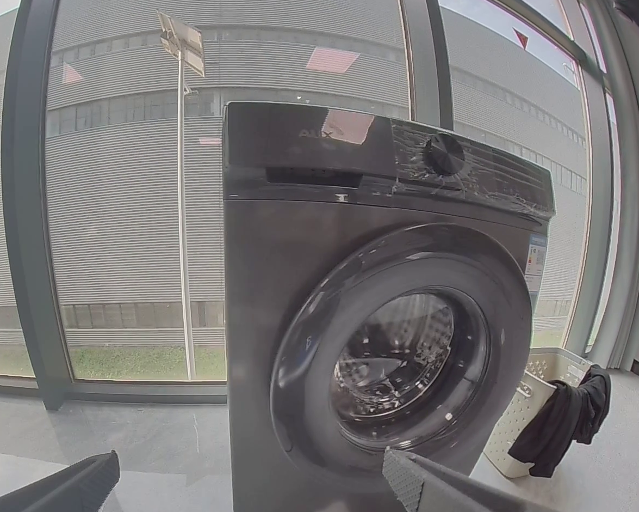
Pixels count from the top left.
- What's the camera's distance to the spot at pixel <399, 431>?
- Roughly 48.0 centimetres
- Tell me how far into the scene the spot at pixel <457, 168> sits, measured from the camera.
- Roughly 40.0 centimetres
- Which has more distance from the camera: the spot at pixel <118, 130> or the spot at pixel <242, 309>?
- The spot at pixel <118, 130>
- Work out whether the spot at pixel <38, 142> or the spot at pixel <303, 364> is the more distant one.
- The spot at pixel <38, 142>
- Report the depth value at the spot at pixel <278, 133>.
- Roughly 33.0 centimetres
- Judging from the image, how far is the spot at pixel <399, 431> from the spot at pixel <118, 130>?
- Roughly 119.4 centimetres
